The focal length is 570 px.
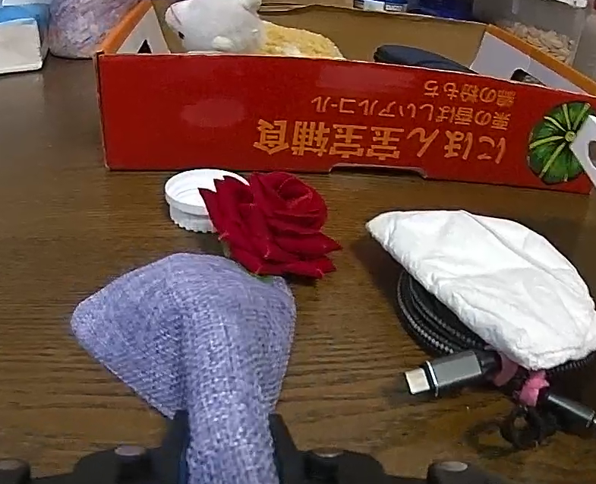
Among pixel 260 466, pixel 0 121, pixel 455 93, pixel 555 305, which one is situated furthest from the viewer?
pixel 0 121

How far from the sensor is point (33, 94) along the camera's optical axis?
435 millimetres

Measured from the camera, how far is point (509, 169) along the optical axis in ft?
1.104

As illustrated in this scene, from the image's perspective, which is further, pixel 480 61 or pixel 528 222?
pixel 480 61

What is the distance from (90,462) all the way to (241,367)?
52 millimetres

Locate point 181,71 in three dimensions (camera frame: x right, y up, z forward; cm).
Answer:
(-5.9, 9.0, 28.1)

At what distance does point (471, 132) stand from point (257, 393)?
24.3 centimetres

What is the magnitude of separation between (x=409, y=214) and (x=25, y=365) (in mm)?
167

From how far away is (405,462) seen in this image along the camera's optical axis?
16.2 cm

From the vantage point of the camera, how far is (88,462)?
3.43 inches

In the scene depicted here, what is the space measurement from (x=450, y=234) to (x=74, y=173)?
211mm

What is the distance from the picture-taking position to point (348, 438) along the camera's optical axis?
0.169m

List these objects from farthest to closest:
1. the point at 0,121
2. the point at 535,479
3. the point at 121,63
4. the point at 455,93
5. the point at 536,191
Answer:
the point at 0,121
the point at 536,191
the point at 455,93
the point at 121,63
the point at 535,479

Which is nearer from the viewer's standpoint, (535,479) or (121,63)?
(535,479)

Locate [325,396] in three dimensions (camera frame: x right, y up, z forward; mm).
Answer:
(10, -51, 184)

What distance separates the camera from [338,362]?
0.200 metres

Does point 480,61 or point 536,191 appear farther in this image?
point 480,61

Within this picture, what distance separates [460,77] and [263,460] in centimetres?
25.5

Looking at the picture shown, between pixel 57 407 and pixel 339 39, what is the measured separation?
1.394 ft

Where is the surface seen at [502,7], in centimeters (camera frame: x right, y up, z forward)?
(23.4, 26.3, 56.8)

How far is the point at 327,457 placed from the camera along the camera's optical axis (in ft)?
0.326

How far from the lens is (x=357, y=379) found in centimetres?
19.2

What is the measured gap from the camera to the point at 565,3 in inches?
21.22
